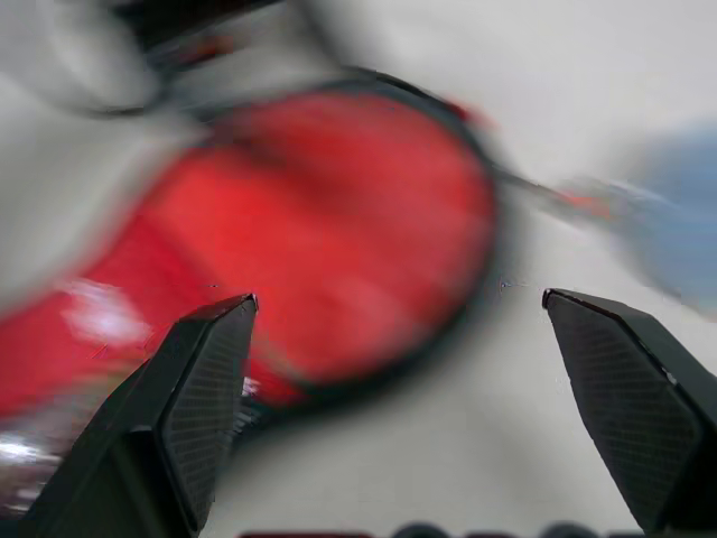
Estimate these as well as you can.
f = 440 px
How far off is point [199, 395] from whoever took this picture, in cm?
approximately 7.0 cm
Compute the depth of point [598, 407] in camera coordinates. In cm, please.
approximately 8.2 cm
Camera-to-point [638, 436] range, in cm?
approximately 7.0 cm
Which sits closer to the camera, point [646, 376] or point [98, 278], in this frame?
point [646, 376]
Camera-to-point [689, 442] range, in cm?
approximately 6.0 cm
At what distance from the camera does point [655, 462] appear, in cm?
approximately 6.6 cm
